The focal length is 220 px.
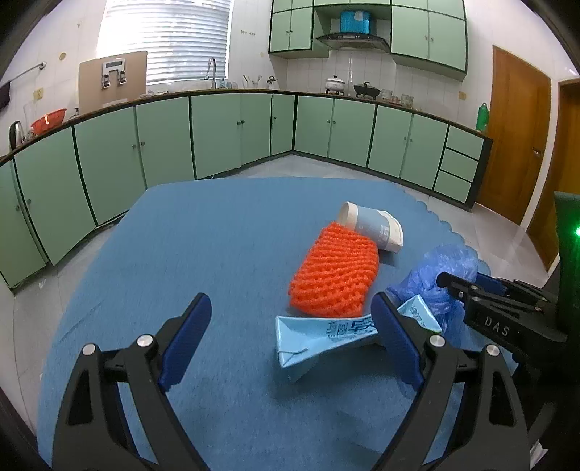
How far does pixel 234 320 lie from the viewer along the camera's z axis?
0.606 feet

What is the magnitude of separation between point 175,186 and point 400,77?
2745 mm

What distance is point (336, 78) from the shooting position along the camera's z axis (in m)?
2.075

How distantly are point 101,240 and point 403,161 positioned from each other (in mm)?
2614

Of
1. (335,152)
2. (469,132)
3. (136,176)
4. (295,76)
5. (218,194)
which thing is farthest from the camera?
(295,76)

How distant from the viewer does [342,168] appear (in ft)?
7.509

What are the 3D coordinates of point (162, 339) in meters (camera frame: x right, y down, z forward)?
(-0.050, 0.039, 0.069)

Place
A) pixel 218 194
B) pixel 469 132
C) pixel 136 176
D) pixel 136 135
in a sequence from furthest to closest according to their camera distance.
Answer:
1. pixel 469 132
2. pixel 136 176
3. pixel 136 135
4. pixel 218 194

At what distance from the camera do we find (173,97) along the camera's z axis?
1152 millimetres

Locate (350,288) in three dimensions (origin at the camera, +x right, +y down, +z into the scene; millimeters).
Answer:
(47, 41, 174)

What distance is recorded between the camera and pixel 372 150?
2067 millimetres

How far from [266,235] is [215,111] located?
65.65 inches

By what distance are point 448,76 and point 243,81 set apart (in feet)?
7.860

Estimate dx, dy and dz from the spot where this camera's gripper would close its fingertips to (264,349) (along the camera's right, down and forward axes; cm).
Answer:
(-2.2, 5.6, 3.3)

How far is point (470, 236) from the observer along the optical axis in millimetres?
1332

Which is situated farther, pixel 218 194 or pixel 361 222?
pixel 218 194

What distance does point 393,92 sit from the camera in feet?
6.644

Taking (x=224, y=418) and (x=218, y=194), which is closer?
(x=224, y=418)

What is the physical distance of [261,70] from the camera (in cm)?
222.4

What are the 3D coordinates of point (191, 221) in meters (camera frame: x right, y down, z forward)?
(-0.152, -0.024, 0.310)

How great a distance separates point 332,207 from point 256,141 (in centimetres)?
193.4

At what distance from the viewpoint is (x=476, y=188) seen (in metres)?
1.559

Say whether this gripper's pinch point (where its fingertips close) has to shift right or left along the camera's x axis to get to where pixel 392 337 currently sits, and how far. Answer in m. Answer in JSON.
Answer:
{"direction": "right", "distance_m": 0.044}

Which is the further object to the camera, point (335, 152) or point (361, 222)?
point (335, 152)

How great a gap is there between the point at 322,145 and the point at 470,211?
1796 mm

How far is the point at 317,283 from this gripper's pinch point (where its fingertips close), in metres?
0.056

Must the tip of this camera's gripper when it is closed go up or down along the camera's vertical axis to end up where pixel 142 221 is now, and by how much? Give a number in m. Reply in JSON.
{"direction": "up", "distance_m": 0.061}
